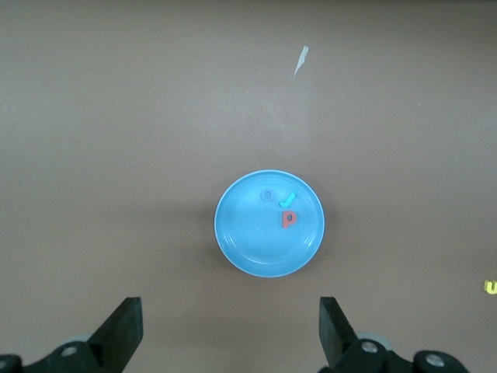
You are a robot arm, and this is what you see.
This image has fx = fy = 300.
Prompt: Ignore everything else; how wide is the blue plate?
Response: 19.7 cm.

